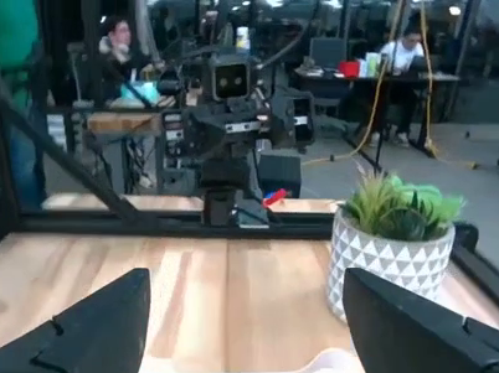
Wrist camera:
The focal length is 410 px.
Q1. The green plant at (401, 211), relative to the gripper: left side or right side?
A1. right

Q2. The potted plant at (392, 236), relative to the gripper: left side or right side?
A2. right

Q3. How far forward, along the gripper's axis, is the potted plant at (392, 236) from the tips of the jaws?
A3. roughly 12.1 inches

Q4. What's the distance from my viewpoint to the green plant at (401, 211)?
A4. roughly 16.7 inches

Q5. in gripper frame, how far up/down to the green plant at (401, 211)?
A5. down: 3.2 inches

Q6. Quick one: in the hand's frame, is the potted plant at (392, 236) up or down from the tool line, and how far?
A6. down: 4.4 inches

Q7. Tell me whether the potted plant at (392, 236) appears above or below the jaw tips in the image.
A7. above

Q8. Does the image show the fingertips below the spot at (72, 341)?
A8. no

